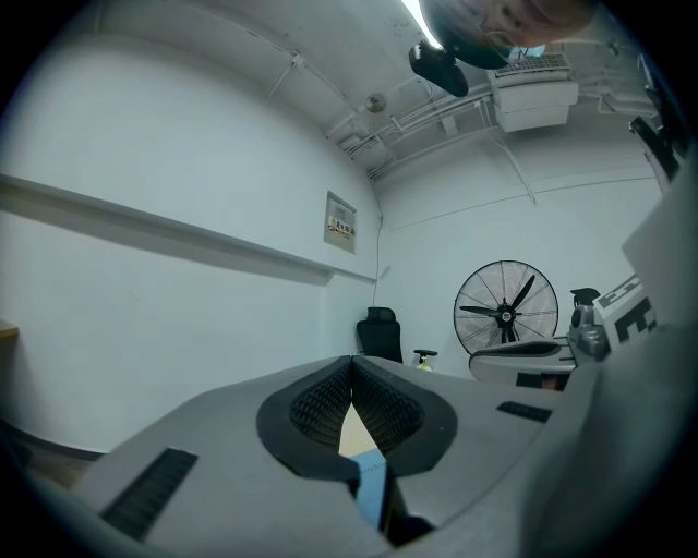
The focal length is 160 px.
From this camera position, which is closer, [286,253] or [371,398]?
[371,398]

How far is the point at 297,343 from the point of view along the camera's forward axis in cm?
125.9

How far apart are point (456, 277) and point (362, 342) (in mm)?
1165

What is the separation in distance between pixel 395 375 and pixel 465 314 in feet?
4.641

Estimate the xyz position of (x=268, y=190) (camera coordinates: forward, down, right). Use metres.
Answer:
(1.045, -0.628, -0.572)

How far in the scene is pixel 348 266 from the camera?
5.355ft

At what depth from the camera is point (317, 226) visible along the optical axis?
138.1cm

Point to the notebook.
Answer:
[370,484]

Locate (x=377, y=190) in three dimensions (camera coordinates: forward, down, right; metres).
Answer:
(2.378, -1.356, 0.464)

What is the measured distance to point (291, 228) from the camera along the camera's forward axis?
1.174 metres

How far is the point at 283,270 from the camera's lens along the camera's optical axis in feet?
4.090

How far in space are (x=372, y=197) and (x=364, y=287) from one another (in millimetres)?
1328

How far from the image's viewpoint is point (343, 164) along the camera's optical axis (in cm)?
180.2

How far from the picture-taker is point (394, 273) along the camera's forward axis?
6.493 ft

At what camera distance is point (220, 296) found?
0.879m

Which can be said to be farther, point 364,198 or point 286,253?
point 364,198

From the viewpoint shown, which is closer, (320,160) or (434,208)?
(320,160)

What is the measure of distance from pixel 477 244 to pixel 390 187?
1448 mm
